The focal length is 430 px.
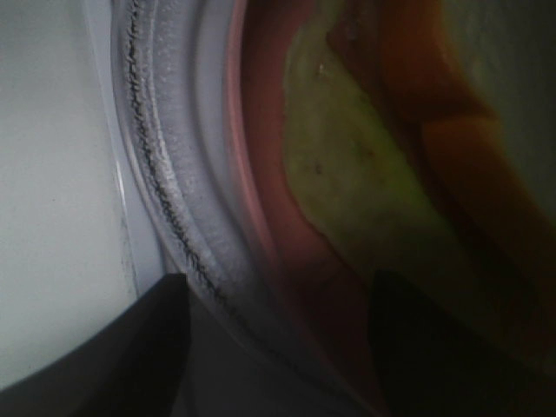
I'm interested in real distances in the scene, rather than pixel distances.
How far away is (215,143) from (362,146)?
4.9 cm

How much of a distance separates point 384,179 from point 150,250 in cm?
7.2

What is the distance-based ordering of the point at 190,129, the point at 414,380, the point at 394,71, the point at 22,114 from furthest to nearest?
the point at 22,114
the point at 190,129
the point at 394,71
the point at 414,380

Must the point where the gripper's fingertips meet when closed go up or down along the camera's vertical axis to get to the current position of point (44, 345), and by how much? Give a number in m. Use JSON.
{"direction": "down", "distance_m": 0.022}

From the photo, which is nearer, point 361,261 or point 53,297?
point 361,261

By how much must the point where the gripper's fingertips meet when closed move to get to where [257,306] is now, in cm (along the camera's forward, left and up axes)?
(1.1, 0.6, -0.3)

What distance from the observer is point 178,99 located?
14.0 cm

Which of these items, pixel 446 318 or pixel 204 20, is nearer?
pixel 446 318

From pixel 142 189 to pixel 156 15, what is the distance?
5.6cm

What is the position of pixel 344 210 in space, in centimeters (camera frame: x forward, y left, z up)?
(12.5, -1.9, -0.5)

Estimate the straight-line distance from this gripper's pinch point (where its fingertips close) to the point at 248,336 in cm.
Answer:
1.8

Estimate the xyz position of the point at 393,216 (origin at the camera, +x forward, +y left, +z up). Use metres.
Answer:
(0.124, -0.033, -0.007)

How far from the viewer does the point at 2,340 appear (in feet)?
0.490

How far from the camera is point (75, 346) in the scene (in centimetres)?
15.7

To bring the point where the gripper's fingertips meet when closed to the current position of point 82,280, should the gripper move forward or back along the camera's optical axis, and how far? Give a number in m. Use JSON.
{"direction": "forward", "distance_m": 0.042}

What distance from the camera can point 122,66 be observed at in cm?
13.1

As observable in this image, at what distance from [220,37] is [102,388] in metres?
0.121

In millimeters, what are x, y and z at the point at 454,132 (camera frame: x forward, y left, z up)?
(112, -45, 15)

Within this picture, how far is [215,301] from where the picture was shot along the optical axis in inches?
5.16

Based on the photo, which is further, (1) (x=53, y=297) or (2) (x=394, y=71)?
(1) (x=53, y=297)

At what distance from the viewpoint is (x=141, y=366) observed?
8.1 centimetres

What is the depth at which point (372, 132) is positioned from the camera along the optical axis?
0.414 feet

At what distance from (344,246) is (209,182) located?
0.047 meters

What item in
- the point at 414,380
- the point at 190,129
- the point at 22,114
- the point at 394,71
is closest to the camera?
the point at 414,380

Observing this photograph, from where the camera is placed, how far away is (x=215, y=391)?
134 mm

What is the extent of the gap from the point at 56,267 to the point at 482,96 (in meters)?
0.149

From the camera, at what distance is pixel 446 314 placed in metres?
0.093
